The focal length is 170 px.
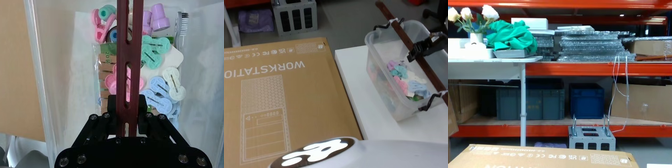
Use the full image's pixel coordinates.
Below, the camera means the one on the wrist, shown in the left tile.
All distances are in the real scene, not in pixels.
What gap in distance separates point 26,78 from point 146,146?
39.3cm

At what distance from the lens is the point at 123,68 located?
143mm

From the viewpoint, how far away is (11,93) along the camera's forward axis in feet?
1.455

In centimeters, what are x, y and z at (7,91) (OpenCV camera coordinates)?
(-26.7, 1.8, 44.3)

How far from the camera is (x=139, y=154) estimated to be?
11.2 centimetres

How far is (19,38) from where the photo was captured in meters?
0.410

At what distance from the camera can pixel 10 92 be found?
44.3 cm

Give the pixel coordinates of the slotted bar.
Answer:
[129,42]

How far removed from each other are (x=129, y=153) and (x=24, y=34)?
0.399m

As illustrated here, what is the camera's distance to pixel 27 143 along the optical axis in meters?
0.620

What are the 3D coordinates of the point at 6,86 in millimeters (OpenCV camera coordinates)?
(-268, 6, 441)

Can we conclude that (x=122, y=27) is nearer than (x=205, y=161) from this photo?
No

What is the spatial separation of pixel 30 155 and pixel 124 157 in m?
0.457

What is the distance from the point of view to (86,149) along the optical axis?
0.116 meters

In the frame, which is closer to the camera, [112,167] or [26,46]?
[112,167]

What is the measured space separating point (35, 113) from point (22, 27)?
0.211m

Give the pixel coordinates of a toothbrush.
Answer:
(181, 31)

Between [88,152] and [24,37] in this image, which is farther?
[24,37]

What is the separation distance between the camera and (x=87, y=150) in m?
0.116
